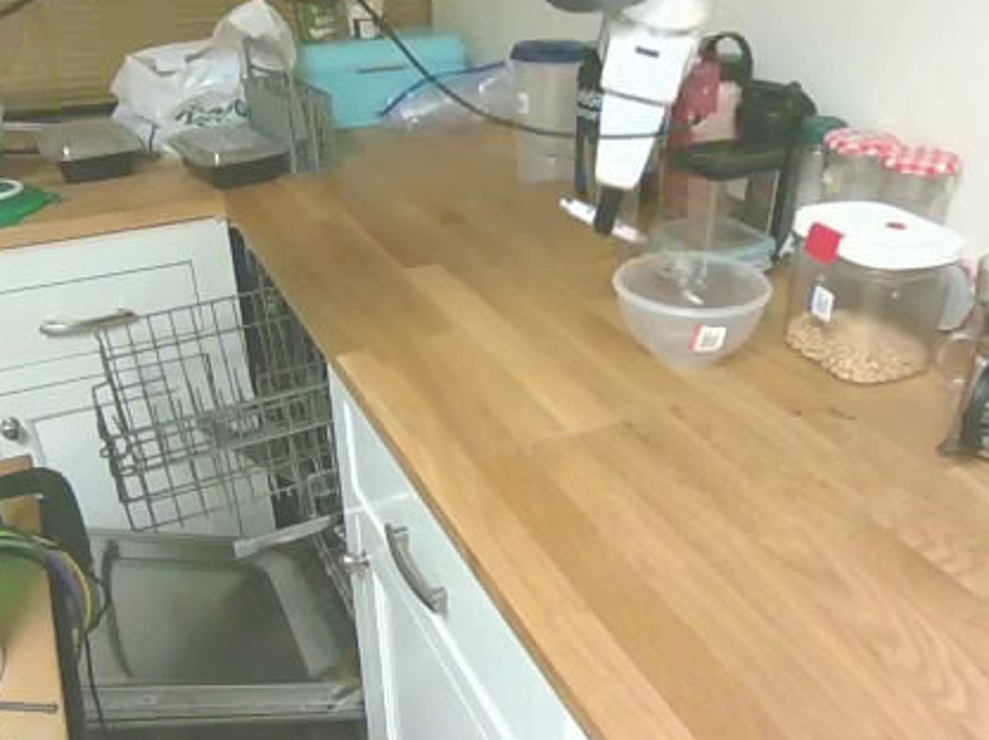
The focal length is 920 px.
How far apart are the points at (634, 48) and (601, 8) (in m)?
0.061
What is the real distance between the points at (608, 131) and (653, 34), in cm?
8.7
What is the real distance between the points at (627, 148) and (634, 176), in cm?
2.6
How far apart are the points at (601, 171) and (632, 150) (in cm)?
3.3
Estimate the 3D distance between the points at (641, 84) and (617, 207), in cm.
17.6
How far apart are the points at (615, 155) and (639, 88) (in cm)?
5.8
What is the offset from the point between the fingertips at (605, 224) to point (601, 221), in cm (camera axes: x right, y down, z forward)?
-0.6, -0.1, -0.9
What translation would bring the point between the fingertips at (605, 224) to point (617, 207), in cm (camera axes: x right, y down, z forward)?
0.9, -1.2, -2.8
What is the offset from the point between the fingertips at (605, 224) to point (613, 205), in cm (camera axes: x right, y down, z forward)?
0.4, -1.4, -2.9
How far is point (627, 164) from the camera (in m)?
0.787
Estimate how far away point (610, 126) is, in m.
0.773
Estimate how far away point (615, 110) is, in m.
0.768
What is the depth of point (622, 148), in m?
0.779
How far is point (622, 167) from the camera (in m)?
0.789
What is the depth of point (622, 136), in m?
0.774
